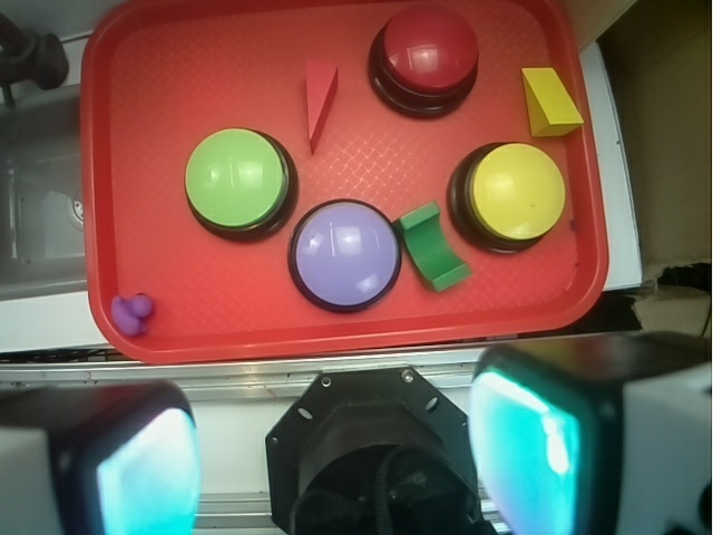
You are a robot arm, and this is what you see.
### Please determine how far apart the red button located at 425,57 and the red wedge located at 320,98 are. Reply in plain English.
About 81 mm apart.

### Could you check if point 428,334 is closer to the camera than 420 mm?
Yes

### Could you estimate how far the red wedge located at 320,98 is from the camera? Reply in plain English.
266 mm, roughly.

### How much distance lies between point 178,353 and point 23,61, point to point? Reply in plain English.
It comes to 276 mm.

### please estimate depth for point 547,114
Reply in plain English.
Point 547,114 sits about 273 mm away.

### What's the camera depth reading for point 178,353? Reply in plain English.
270 mm.

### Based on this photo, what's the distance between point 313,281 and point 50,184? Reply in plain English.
My estimate is 237 mm.

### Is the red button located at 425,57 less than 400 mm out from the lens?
Yes

